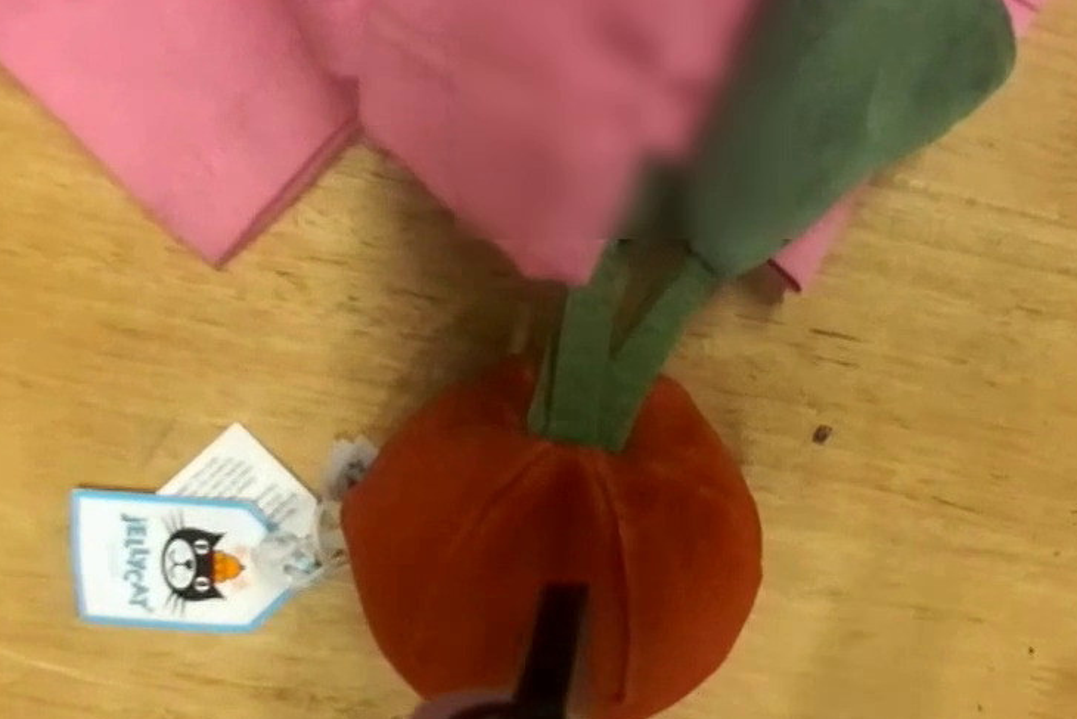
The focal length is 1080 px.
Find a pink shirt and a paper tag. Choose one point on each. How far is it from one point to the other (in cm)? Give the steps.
Pink shirt: at (211, 49), depth ≈ 21.4 cm
Paper tag: at (165, 573), depth ≈ 25.3 cm
Difference in the image plane ≈ 11.1 cm
Depth difference = 25.3 − 21.4 = 3.9 cm
Total distance = √(difference in the image plane² + depth difference²) = √(11.1² + 3.9²) = 11.8 cm
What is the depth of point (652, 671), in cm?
20.0
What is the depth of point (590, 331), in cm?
19.5
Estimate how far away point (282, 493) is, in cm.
25.2
